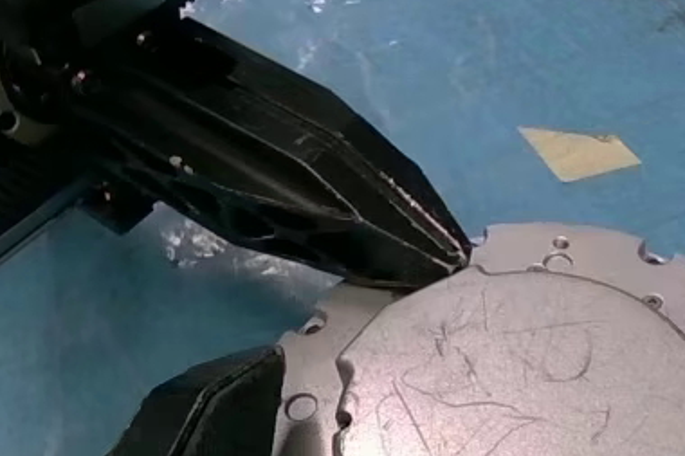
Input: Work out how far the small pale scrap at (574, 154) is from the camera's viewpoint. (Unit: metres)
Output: 0.204
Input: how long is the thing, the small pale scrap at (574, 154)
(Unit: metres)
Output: 0.028
